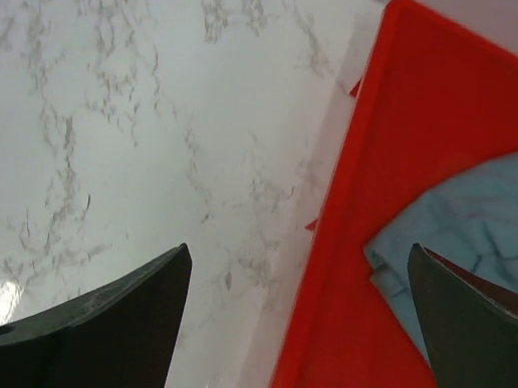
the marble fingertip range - 252mm
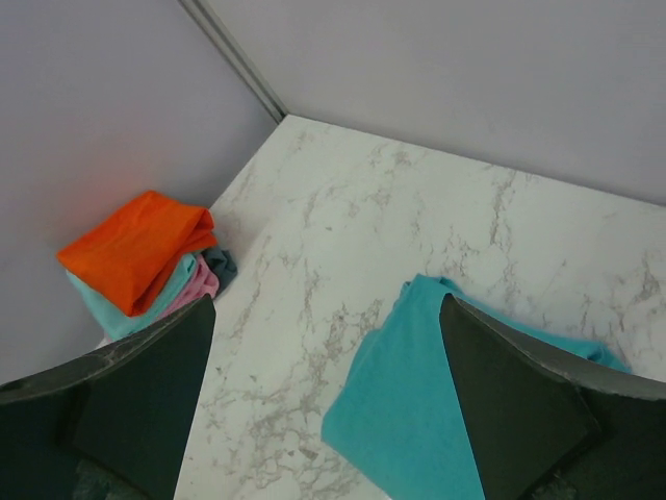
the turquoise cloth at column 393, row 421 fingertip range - 270mm
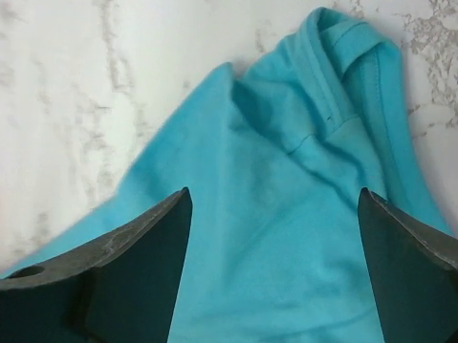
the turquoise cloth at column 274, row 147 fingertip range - 71mm
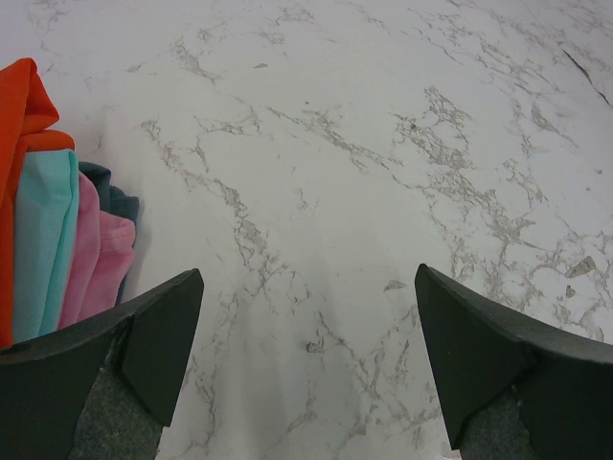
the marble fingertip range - 160mm
